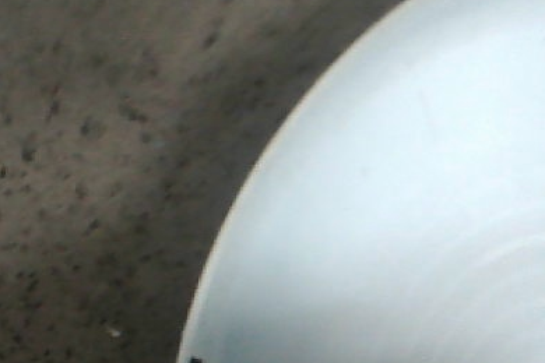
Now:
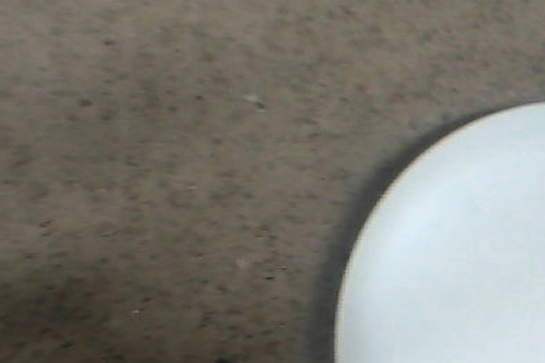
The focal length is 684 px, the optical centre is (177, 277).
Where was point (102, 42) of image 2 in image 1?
out of view
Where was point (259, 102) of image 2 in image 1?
out of view
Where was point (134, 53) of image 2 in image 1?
out of view
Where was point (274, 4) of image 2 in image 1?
out of view
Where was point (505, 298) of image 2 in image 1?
out of view
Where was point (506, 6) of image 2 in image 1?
out of view
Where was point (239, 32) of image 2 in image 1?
out of view
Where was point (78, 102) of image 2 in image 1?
out of view
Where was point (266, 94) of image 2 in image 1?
out of view
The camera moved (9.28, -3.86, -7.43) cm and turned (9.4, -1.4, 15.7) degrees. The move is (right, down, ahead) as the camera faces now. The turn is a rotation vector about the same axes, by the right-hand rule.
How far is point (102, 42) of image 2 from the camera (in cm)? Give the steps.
Same point in image 1: out of view, so can't triangulate
Estimated depth ≈ 24.8 cm
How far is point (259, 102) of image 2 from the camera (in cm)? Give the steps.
Same point in image 1: out of view, so can't triangulate
Estimated depth ≈ 25.1 cm
